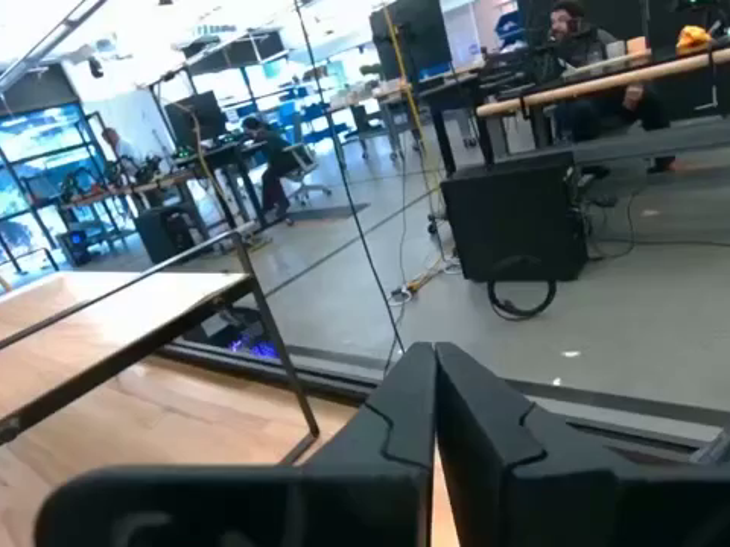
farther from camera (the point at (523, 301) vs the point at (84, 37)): point at (84, 37)
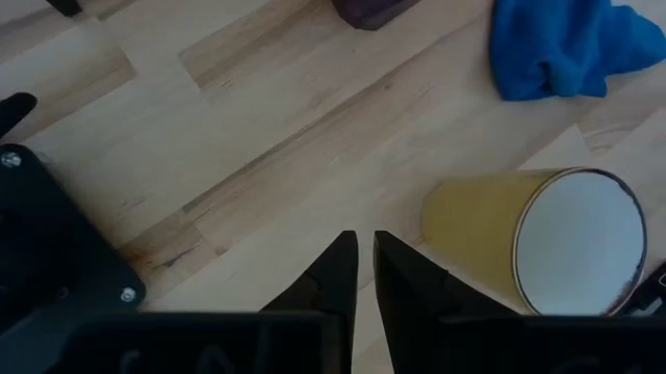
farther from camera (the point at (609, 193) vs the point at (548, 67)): point at (548, 67)
